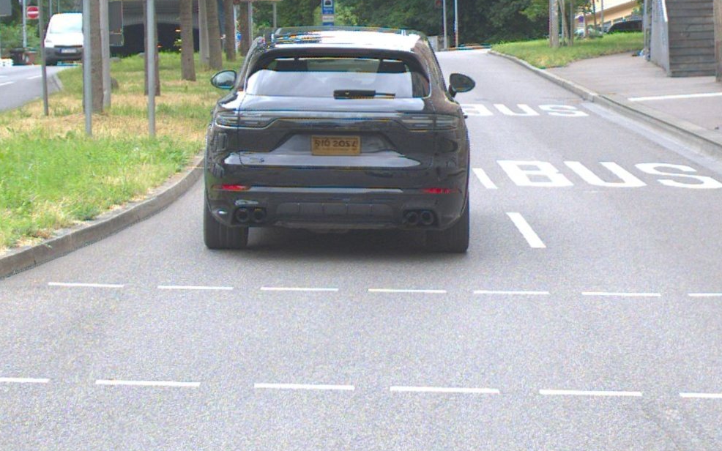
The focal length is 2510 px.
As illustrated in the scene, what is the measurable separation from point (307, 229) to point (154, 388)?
5489 mm

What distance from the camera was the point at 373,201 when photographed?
17.4 metres

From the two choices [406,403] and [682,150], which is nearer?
[406,403]

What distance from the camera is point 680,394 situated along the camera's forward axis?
40.6ft

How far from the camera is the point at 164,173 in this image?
76.1ft

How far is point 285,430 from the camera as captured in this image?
36.7ft

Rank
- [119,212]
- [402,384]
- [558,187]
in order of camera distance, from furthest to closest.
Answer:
[558,187]
[119,212]
[402,384]

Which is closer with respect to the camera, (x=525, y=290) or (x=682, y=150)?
(x=525, y=290)

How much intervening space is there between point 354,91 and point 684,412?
20.2ft

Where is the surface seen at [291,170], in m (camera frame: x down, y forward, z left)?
(-0.37, 17.35, 0.48)

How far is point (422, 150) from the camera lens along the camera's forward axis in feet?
57.3

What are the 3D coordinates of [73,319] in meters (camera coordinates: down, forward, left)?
(0.55, 14.74, 1.68)

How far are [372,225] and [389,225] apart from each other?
130 mm

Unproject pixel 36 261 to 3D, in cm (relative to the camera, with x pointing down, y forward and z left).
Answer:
(24, 1711, 221)

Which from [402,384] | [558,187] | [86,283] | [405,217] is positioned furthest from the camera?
[558,187]

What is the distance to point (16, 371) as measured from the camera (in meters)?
12.6

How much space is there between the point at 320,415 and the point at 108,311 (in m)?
3.76

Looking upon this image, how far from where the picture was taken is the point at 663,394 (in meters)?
12.4

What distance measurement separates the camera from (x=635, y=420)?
11.6 metres

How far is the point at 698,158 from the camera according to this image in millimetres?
30226

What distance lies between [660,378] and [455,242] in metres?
5.31

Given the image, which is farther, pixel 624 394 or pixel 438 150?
pixel 438 150

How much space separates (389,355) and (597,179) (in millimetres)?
13520
